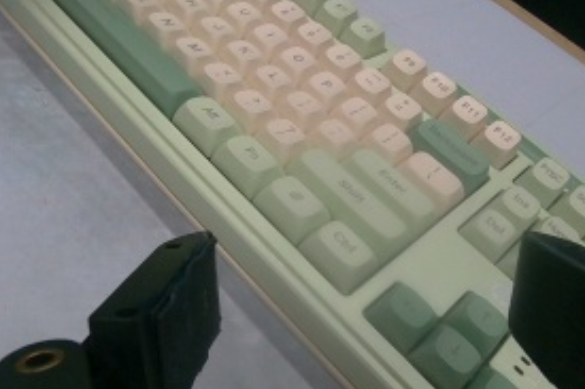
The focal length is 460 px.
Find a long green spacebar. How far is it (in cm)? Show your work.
Location: (145, 62)
Endpoints: (110, 59), (140, 29)
Size in pixels = sqrt((140 - 110)^2 + (59 - 29)^2) = 42 px
Real size: about 1.7 cm
Distance from the camera = focal length * real size / size in pixels = 460 * 1.7 / 42 = 18.6 cm
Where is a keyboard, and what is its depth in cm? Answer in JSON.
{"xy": [369, 190], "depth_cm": 17.4}
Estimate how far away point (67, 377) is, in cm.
6.2
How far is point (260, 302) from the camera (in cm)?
16.2
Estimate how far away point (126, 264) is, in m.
0.156
